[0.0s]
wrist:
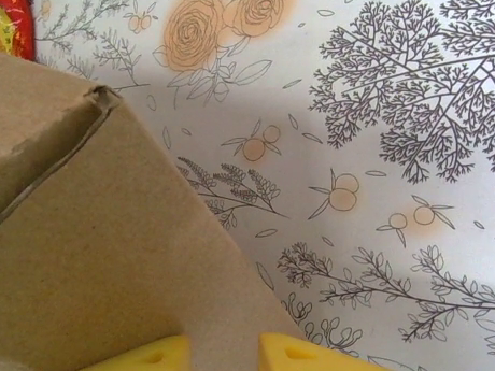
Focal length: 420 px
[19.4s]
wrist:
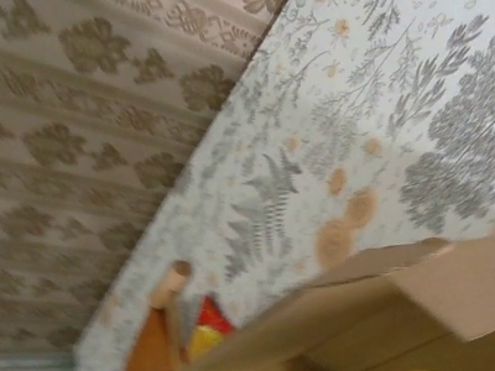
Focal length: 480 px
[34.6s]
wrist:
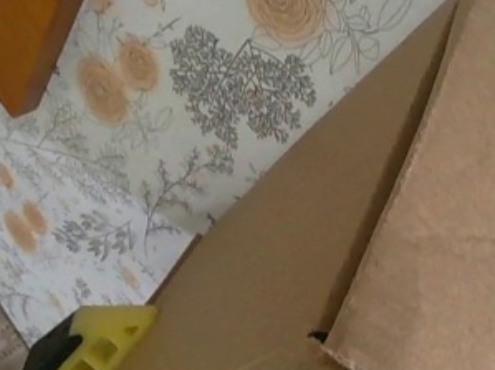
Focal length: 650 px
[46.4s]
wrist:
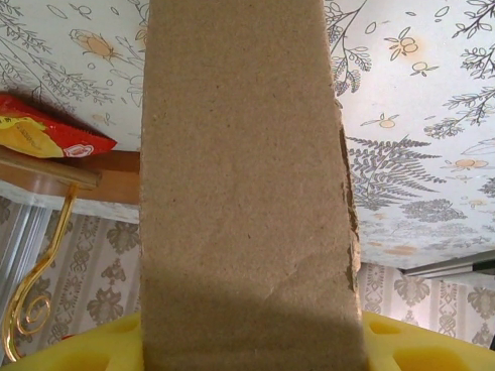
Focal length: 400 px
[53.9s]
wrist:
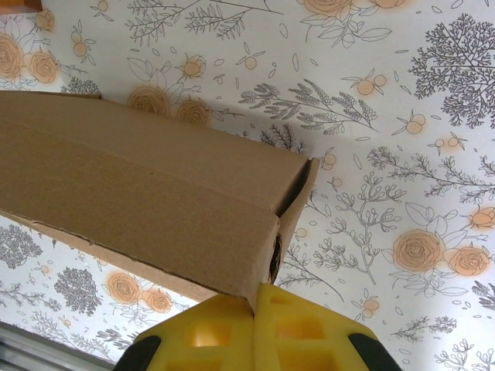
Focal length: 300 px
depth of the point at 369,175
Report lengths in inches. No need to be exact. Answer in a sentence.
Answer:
The point at 369,175 has a depth from the camera of 10 in.
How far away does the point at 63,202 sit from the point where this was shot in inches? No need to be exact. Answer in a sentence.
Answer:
The camera is separated from the point at 63,202 by 4 in.
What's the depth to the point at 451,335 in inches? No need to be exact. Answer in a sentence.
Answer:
The point at 451,335 is at a depth of 11 in.
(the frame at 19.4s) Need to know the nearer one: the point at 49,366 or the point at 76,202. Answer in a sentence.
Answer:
Of the point at 76,202 and the point at 49,366, the one nearer the lens is the point at 76,202.
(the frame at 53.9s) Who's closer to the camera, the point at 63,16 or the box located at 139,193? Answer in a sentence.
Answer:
Out of the point at 63,16 and the box located at 139,193, closest to the camera is the box located at 139,193.
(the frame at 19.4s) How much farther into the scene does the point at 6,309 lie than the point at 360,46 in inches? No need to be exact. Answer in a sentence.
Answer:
The distance from the camera to the point at 6,309 exceeds that to the point at 360,46 by 15 in.
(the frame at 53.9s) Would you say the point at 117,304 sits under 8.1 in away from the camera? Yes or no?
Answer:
No.
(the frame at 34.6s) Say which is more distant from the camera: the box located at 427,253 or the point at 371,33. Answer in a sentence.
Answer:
Of the box located at 427,253 and the point at 371,33, the one with the larger depth is the point at 371,33.
